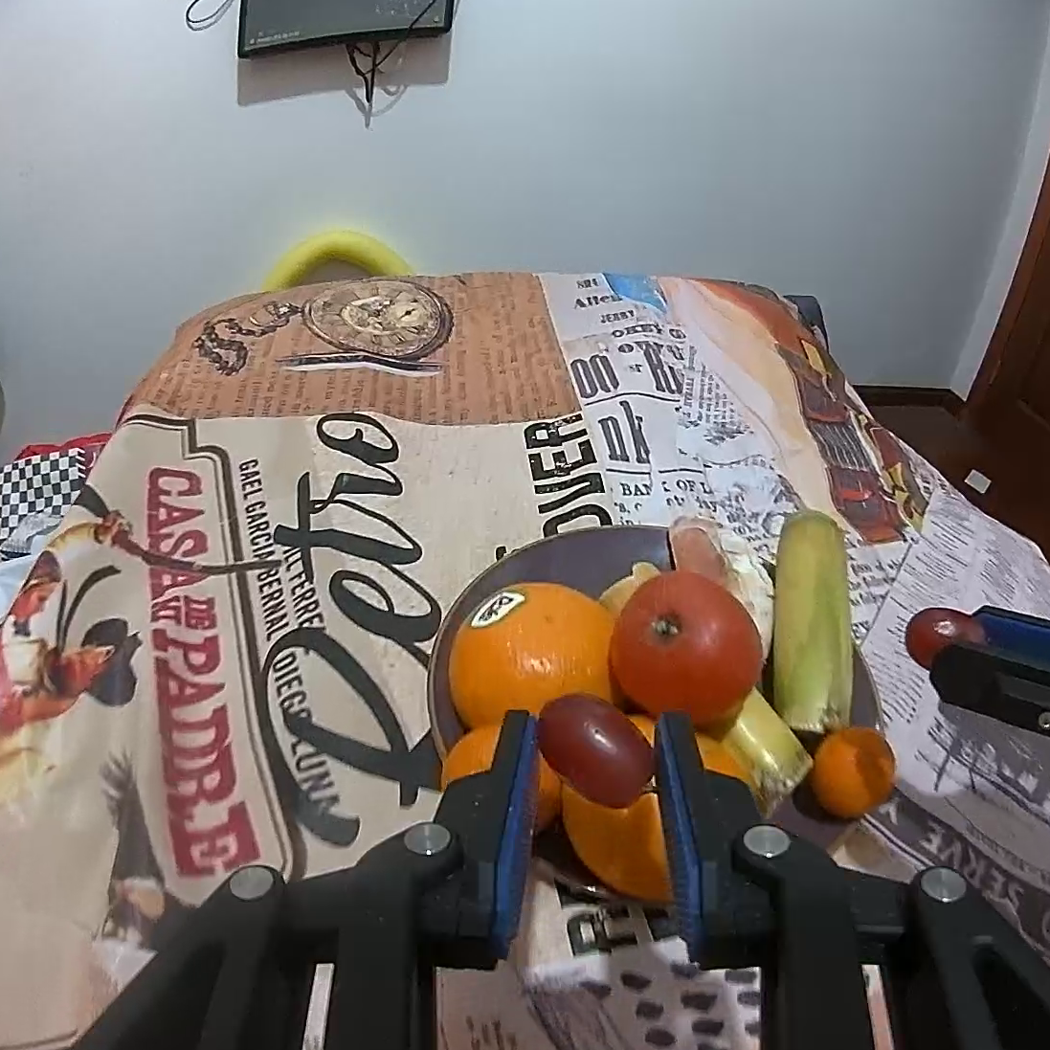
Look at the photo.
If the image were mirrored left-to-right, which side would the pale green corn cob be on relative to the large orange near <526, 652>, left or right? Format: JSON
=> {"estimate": "left"}
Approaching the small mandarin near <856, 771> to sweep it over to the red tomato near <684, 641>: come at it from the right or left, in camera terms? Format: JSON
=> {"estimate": "right"}
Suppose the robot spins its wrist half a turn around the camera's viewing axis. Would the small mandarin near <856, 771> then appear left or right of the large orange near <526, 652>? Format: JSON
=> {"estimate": "left"}
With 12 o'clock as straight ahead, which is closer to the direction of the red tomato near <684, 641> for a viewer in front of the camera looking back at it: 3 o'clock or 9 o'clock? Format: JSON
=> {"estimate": "9 o'clock"}
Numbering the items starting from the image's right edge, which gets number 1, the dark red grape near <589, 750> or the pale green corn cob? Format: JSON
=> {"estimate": "the pale green corn cob"}
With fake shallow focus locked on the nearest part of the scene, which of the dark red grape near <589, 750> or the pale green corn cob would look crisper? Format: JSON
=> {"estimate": "the dark red grape"}
